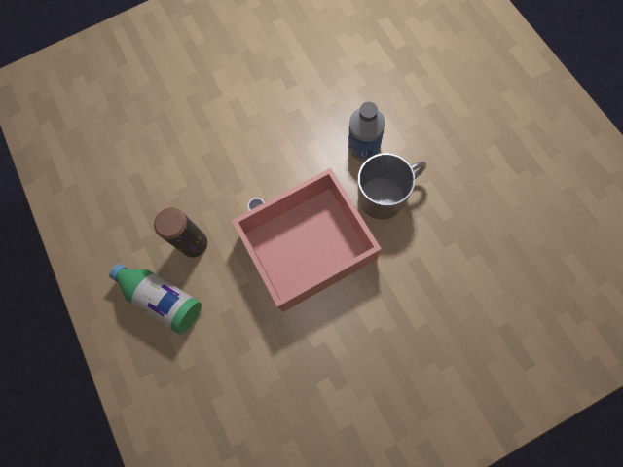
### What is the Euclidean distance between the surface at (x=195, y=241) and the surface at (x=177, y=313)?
12.5 cm

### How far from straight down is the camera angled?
17 deg

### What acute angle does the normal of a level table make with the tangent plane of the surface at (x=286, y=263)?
90 deg

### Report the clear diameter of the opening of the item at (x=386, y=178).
9.1 cm

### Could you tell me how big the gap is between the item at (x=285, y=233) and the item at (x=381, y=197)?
2.1 cm

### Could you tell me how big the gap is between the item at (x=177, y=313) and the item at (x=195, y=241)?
5.6 cm

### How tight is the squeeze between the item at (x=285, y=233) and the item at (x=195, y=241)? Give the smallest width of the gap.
6.3 cm

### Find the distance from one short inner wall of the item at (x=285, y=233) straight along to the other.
17.8 cm

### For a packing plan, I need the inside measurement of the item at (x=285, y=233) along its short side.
15.2 cm

